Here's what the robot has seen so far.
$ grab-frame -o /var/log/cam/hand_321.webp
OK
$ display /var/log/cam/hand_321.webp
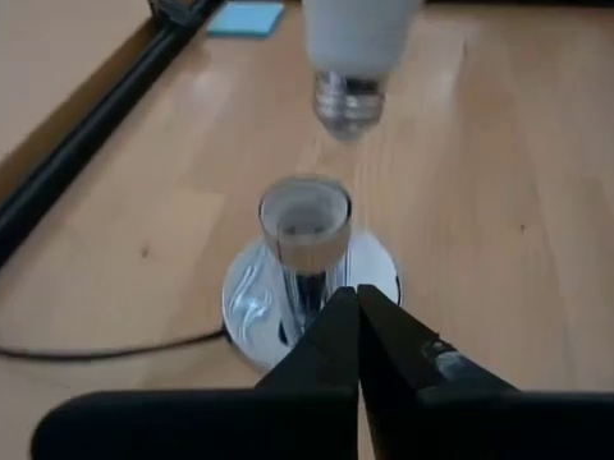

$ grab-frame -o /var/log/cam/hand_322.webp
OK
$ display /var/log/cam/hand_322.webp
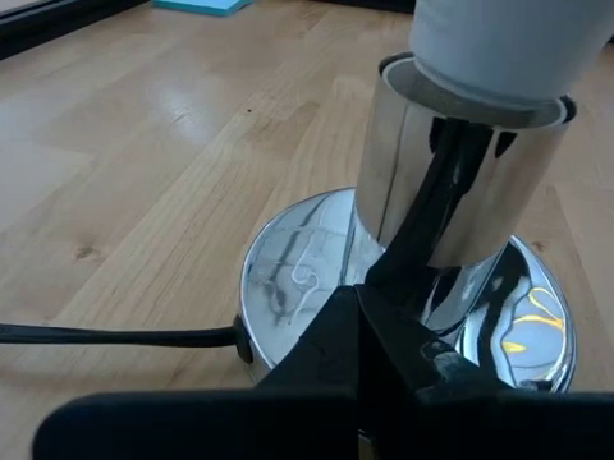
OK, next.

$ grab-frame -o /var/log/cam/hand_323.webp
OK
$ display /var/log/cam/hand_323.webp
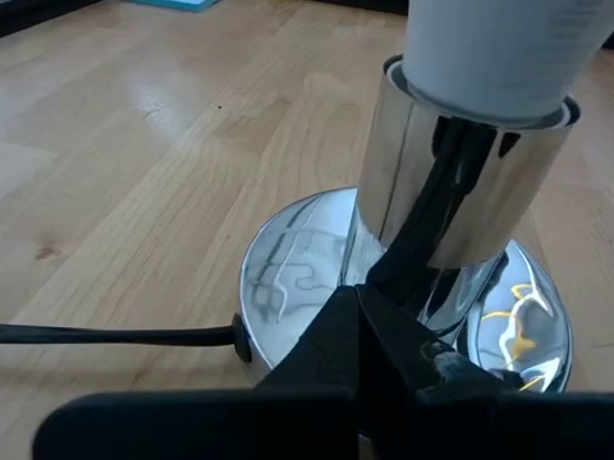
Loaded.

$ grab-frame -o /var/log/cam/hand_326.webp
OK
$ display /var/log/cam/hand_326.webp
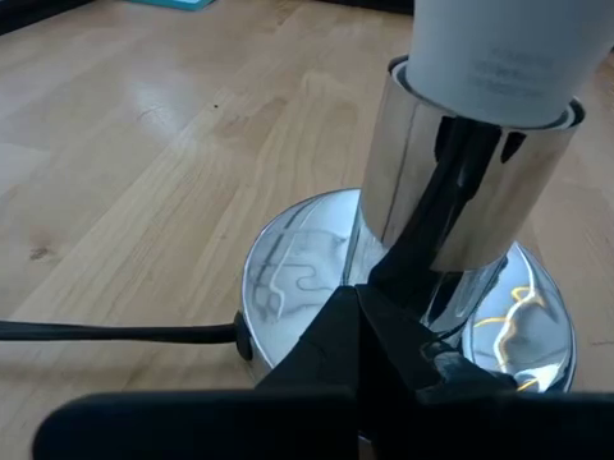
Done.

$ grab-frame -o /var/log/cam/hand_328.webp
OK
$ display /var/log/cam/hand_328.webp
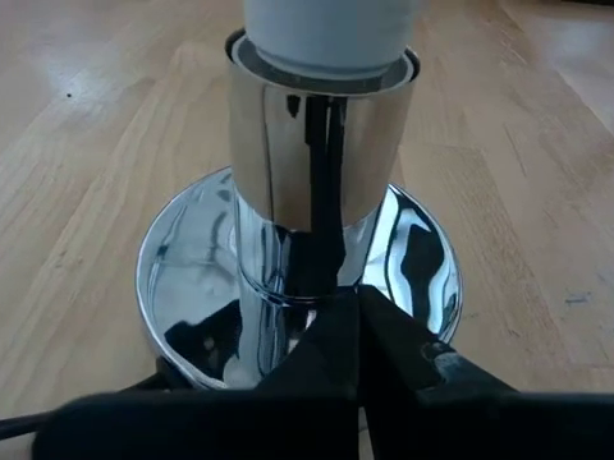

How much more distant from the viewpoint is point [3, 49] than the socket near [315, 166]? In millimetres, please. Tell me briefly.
Around 159 mm deeper.
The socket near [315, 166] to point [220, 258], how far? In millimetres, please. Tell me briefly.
Somewhere around 57 mm.
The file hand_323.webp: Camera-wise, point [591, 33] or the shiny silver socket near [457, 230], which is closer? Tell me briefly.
Point [591, 33] is in front.
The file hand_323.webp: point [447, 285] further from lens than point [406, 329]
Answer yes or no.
Yes
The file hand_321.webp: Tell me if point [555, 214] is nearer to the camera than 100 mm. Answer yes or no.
No
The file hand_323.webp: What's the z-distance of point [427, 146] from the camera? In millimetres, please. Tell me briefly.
80 mm, roughly.
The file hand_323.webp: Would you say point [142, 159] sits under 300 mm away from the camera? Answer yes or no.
Yes
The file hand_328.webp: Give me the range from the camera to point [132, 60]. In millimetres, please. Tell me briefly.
Roughly 244 mm.
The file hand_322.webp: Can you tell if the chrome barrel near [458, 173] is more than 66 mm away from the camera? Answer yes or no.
Yes
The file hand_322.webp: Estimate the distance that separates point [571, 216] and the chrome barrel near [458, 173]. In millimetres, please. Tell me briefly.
~132 mm
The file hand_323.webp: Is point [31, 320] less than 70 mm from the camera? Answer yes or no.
No
